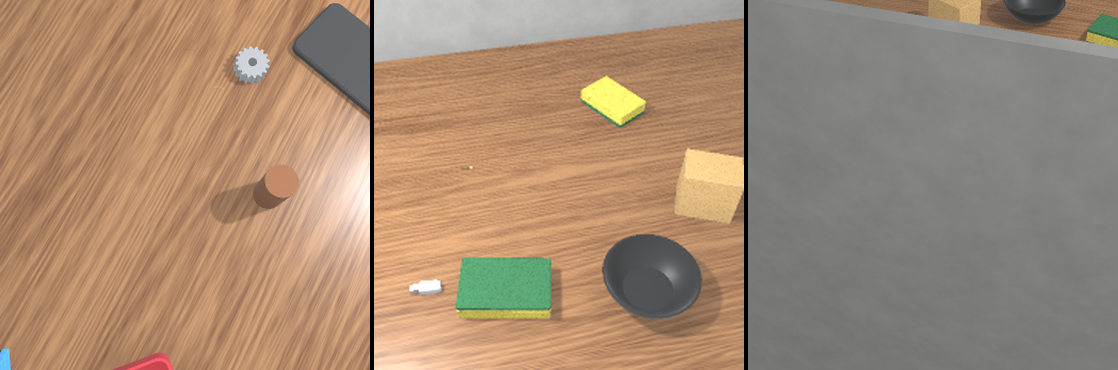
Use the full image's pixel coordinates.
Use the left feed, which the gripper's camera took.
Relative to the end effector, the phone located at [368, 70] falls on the right.
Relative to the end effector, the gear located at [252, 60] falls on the right.
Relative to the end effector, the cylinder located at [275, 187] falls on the right.
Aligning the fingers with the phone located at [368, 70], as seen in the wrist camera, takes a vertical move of 9.0 cm up.
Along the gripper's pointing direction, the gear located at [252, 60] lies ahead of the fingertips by 33.9 cm.
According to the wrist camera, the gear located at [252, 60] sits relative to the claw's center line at 9.9 cm up.
